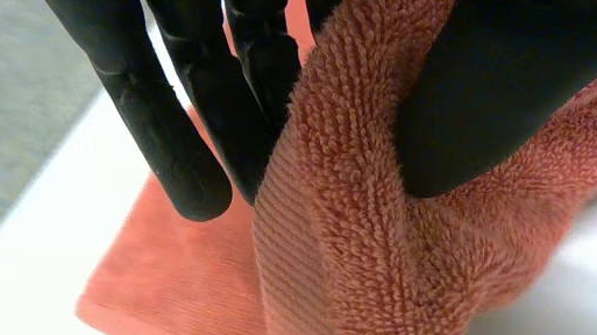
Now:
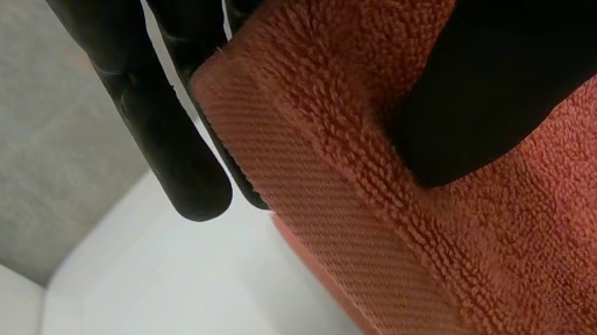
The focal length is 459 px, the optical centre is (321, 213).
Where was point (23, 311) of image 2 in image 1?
out of view
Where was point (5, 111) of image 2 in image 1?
out of view
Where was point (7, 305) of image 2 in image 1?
out of view
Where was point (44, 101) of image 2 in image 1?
out of view
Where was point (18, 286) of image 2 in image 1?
out of view
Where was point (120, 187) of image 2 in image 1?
out of view
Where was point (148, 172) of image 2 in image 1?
out of view
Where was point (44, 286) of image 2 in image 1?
out of view
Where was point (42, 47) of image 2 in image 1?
out of view
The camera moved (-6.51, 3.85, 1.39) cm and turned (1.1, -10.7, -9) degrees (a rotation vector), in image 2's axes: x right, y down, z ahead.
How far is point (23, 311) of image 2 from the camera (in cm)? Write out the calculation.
Match in image 1: out of view, so can't triangulate
Depth by eye ≈ 51.1 cm
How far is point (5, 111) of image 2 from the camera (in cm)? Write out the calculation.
Match in image 1: out of view, so can't triangulate
Depth by eye ≈ 52.3 cm
